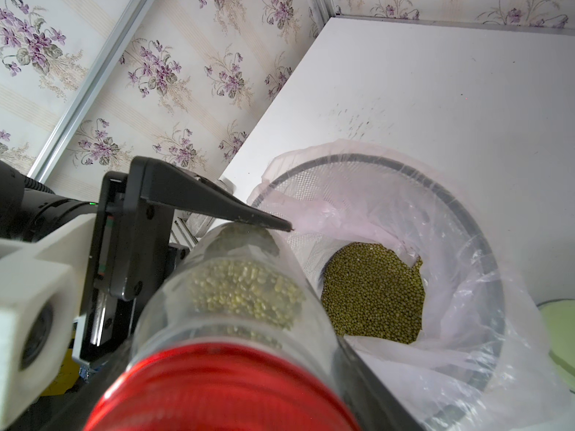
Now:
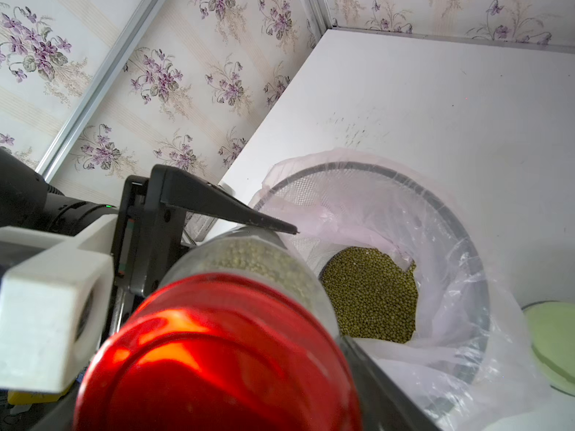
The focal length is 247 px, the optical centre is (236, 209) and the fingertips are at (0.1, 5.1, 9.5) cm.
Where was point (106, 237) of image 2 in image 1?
[82, 238]
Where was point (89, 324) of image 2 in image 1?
[49, 341]
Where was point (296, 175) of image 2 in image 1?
[296, 168]
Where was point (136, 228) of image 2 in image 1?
[115, 227]
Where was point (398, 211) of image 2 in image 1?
[405, 205]
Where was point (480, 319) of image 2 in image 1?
[493, 322]
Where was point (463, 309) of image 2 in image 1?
[475, 310]
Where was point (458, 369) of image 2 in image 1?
[469, 375]
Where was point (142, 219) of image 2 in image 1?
[121, 217]
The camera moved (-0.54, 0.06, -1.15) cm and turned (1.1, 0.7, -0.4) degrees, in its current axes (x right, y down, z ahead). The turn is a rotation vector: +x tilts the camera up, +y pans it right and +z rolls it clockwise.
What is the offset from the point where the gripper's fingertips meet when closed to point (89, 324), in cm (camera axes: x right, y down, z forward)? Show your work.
Match in image 1: (49, 341)
Lens distortion: small
Corrected for the turn = (49, 341) rotated by (-1.1, -0.7, 0.4) degrees = (41, 347)
Parallax in x = 41 - 89 = -48 px
Pixels from centre = 41 - 236 = -195 px
Depth = (focal length × move right - pixels from centre × move ahead) / parallax = (247 × (-0.54) - (-195) × (-1.15)) / (-48) = (-133.38 - 224.25) / (-48) = -357.63 / (-48) = 7.5 cm
Right of the camera ≈ -4.5 cm
Down from the camera ≈ 3.2 cm
Offset = (right, down, depth) - fingertips = (-4.5, 3.2, 7.5) - (0.1, 5.1, 9.5) = (-4.6, -1.9, -2.0) cm
Between the fingers? no
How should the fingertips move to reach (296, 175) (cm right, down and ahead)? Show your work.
Match in image 1: (296, 168)
Lens distortion: small
Corrected for the turn = (296, 168) rotated by (-1.1, -0.7, 0.4) degrees = (293, 173)
Parallax in x = 293 - 296 = -3 px, too small to triangulate
Depth ≈ 29.7 cm
Right of the camera ≈ 7.2 cm
Down from the camera ≈ -3.8 cm
Offset = (right, down, depth) - fingertips = (7.2, -3.8, 29.7) - (0.1, 5.1, 9.5) = (7.1, -8.9, 20.2) cm
Between the fingers? no
